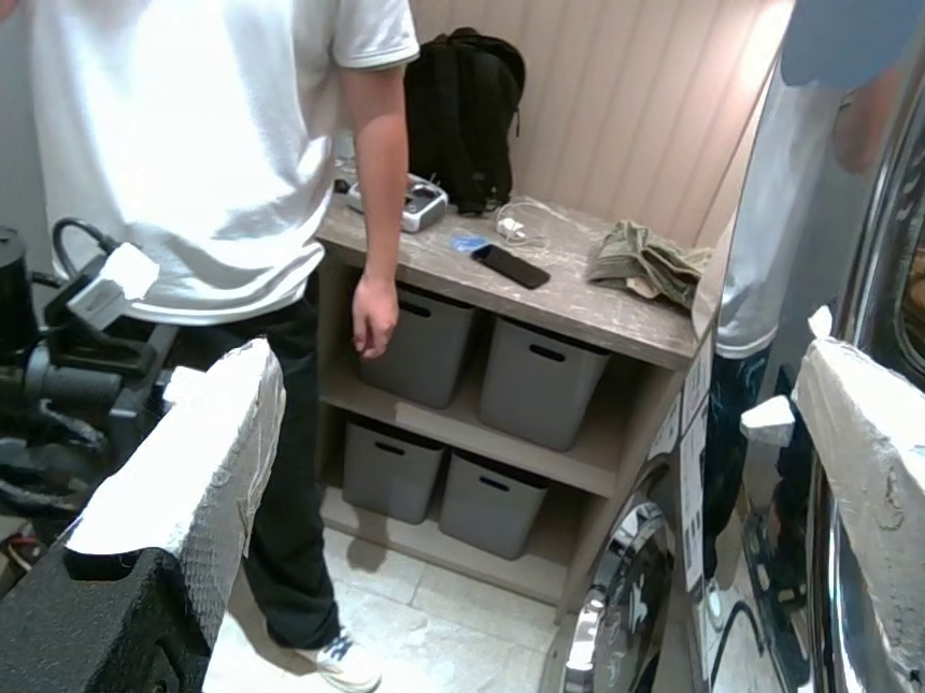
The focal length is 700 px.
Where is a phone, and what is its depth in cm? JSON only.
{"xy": [488, 254], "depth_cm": 139.3}
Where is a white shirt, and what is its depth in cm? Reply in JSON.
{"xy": [187, 95], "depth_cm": 76.3}
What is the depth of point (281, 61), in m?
0.767
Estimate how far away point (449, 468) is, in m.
1.811
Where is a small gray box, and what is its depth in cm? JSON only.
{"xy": [494, 492], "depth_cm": 170.5}
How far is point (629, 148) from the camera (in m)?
1.561
